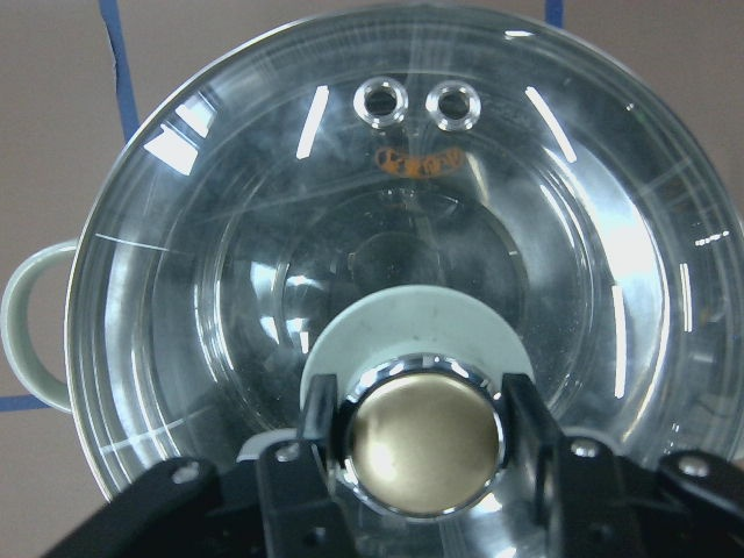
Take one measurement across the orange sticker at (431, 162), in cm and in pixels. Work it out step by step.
Physical size: about 3.2 cm
Opposite edges: (377, 163), (462, 162)
Size in pixels = sqrt((462 - 377)^2 + (163 - 162)^2) = 85 px
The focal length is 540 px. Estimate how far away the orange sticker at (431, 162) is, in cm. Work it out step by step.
Depth = focal length * physical size / size in pixels = 540 * 3.2 / 85 = 20.3 cm
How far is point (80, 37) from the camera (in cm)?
29.8
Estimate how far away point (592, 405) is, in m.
0.215
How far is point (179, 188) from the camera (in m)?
0.187
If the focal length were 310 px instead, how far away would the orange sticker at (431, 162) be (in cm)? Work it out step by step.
Depth = focal length * physical size / size in pixels = 310 * 3.2 / 85 = 11.7 cm
